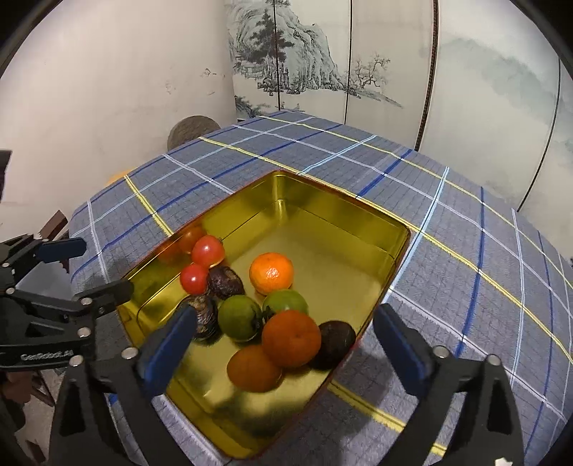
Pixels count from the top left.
How far away does the gold tin near <333, 212> sit from the point where this was shot?
Options: 6.5 centimeters | 24.9 centimeters | 48.7 centimeters | 12.7 centimeters

24.9 centimeters

depth of the dark fruit near <335, 342>
Options: 13.7 centimeters | 6.3 centimeters

13.7 centimeters

Could you check which is nearer to the camera, the spot at <176, 212> or the spot at <273, 381>?
Options: the spot at <176, 212> | the spot at <273, 381>

the spot at <273, 381>

Estimate the distance between the camera and the orange near <291, 339>.
Options: 22.6 centimeters | 6.9 centimeters | 41.1 centimeters | 12.5 centimeters

12.5 centimeters

Answer this for the image: the spot at <307, 204> closer to the camera than the spot at <187, 228>?
Options: Yes | No

No

